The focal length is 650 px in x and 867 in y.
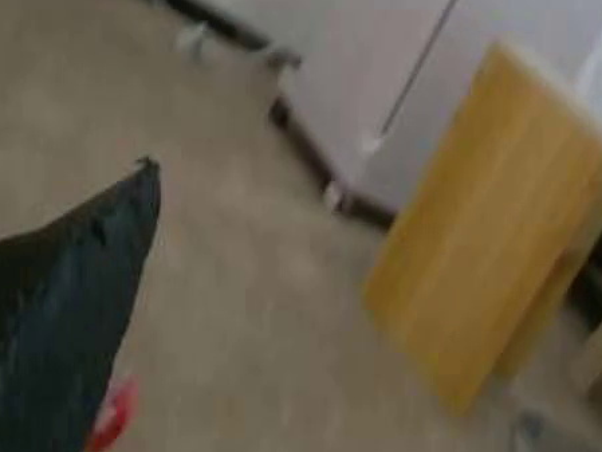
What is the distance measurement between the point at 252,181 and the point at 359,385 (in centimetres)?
36.1

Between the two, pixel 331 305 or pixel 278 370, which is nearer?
pixel 278 370

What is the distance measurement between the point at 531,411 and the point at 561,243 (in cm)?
39.0

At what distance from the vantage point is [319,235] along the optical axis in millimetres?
1155

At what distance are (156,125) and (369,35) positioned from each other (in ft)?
1.513

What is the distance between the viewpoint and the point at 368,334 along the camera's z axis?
3.325ft

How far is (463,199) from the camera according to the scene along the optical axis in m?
0.992

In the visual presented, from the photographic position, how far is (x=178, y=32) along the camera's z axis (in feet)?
4.616

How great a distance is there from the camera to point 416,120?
126.8 centimetres

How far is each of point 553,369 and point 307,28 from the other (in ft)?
2.987

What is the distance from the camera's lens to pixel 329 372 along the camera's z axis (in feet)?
2.851

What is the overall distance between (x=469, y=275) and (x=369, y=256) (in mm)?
281

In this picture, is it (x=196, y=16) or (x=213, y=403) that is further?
(x=196, y=16)

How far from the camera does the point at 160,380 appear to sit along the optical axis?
2.172 ft

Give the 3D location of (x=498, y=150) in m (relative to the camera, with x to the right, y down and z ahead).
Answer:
(0.302, -0.086, 0.963)

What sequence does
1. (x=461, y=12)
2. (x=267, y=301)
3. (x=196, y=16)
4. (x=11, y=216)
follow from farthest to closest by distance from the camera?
(x=196, y=16), (x=461, y=12), (x=267, y=301), (x=11, y=216)

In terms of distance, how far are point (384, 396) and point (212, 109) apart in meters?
0.554

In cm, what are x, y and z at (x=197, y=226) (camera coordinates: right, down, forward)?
(-13.7, -0.1, 90.9)

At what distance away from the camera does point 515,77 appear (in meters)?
0.954

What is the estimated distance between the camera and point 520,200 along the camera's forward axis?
3.089 ft

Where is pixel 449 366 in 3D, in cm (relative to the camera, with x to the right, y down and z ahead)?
(23.4, 16.5, 100.1)

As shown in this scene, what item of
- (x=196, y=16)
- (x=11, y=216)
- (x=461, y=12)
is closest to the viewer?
(x=11, y=216)
